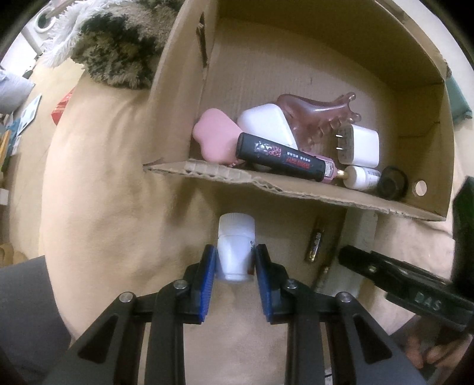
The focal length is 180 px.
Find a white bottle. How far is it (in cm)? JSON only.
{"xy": [235, 246], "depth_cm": 10.7}
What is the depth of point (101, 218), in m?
0.126
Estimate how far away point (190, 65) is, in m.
0.081
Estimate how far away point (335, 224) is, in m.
0.155
